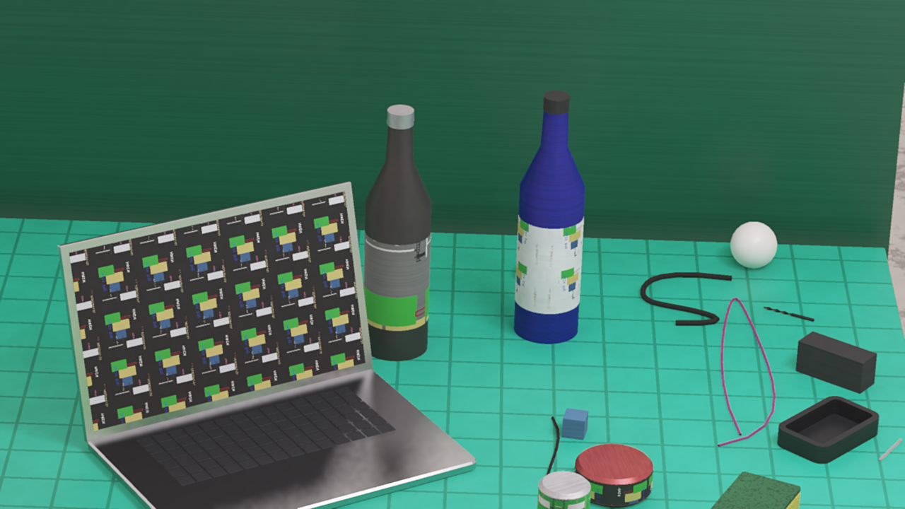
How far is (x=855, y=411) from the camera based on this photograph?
3.833 meters

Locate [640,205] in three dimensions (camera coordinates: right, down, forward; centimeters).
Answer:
(23.5, -6.2, 427.2)

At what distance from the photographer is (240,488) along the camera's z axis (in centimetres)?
364.9

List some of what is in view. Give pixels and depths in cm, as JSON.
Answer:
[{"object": "block", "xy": [836, 362], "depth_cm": 391.0}]

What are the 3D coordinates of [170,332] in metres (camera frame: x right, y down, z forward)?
(-0.312, 0.086, 3.764)

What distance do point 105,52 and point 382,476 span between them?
789mm

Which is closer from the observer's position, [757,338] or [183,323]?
[183,323]

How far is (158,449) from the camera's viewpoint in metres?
3.718

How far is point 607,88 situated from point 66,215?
0.700 metres

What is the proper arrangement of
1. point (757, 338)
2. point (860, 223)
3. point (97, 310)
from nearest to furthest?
point (97, 310), point (757, 338), point (860, 223)

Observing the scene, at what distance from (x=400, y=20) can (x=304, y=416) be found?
1.985 ft

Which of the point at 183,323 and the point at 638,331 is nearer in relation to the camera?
the point at 183,323

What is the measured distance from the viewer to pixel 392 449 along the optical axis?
373.5 cm

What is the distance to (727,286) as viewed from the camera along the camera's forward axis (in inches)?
162.97

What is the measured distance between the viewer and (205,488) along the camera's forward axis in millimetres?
3648

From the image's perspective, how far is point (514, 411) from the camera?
384.5 centimetres

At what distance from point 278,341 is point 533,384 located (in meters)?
0.301

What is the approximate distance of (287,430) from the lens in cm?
376.3
